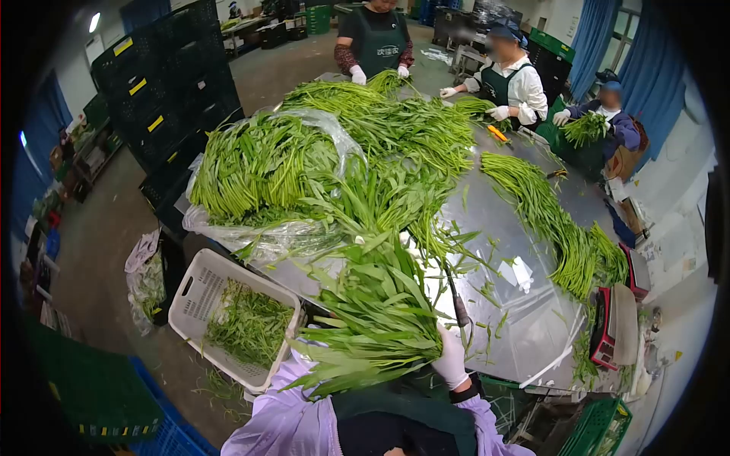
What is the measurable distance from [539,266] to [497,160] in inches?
18.83

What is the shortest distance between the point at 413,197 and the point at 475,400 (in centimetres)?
60.8

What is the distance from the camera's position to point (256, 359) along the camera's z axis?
0.888 meters

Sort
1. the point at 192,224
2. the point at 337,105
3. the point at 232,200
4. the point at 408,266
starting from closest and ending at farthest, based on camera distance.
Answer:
1. the point at 408,266
2. the point at 232,200
3. the point at 192,224
4. the point at 337,105

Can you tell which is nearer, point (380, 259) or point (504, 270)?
point (380, 259)

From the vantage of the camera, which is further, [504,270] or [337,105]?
[337,105]

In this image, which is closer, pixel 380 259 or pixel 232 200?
pixel 380 259

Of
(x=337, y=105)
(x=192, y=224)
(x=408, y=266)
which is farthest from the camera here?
(x=337, y=105)

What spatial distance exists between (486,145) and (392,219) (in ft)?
2.762

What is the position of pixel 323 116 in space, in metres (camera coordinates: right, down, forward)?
(-0.160, -0.394, 0.771)

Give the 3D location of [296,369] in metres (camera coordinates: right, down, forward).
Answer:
(-0.117, 0.237, 0.316)

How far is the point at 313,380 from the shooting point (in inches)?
11.65

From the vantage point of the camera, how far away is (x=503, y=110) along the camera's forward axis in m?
1.017

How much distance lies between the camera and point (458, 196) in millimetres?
819

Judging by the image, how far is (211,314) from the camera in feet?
3.284

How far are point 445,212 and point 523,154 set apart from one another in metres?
0.724

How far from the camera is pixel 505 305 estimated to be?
0.610m

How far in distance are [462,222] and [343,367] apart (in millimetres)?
621

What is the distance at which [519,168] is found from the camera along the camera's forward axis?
0.830 m

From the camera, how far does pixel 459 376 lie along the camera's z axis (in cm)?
36.7

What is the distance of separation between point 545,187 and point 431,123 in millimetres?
601

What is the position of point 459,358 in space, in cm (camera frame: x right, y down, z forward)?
(18.6, 27.0, 39.1)

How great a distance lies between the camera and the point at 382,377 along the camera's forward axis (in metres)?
0.318
